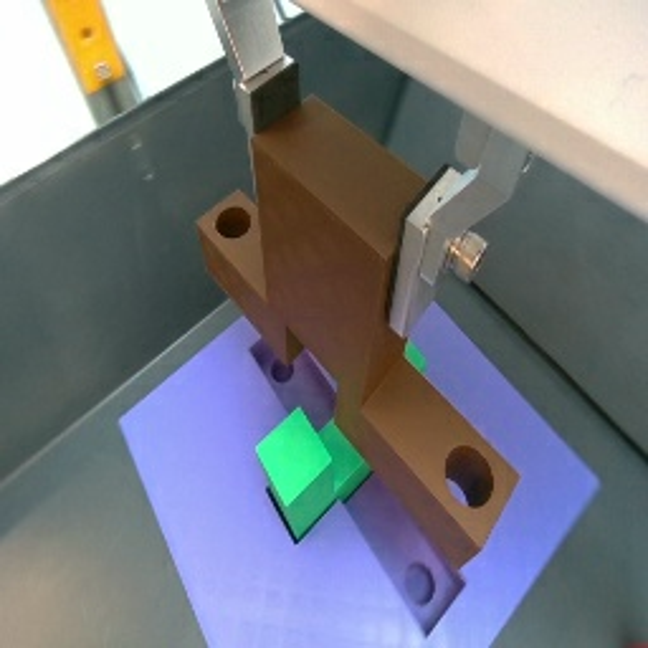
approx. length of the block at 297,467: 0.05 meters
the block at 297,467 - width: 0.03 meters
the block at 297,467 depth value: 0.20 meters
